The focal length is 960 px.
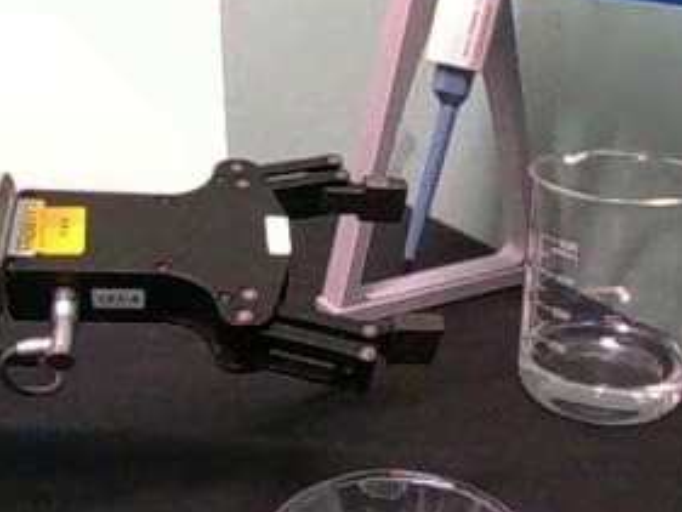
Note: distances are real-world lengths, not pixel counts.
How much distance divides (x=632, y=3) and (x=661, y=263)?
0.183 m

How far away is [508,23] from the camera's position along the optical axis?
0.543 meters

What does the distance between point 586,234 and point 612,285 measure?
29 millimetres

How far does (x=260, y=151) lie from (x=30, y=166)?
23.9 cm

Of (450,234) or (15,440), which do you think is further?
(450,234)

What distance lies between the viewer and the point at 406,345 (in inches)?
12.61

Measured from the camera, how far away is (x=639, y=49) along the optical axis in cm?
54.2

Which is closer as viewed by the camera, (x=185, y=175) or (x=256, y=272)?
(x=256, y=272)

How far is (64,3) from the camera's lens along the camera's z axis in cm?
96.0

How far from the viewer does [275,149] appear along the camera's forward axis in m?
0.989

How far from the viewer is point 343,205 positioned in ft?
1.238

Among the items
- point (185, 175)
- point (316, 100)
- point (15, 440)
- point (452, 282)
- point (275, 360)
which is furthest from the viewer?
point (185, 175)

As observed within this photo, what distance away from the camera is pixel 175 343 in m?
0.543

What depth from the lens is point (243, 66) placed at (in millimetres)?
1017

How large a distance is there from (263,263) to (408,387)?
19.0cm

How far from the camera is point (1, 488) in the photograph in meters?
0.412

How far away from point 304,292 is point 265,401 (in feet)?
0.473

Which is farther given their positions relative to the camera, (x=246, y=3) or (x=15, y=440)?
(x=246, y=3)

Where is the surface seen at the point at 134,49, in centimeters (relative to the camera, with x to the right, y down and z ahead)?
(-21.5, -21.5, 100.9)

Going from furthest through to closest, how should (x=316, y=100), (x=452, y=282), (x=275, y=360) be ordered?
(x=316, y=100) → (x=452, y=282) → (x=275, y=360)

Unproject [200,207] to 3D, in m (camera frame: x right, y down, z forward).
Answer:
(-0.050, -0.017, 0.343)

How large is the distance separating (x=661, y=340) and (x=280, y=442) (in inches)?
7.45

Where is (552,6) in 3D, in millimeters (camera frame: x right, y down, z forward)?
(131, -155, 596)
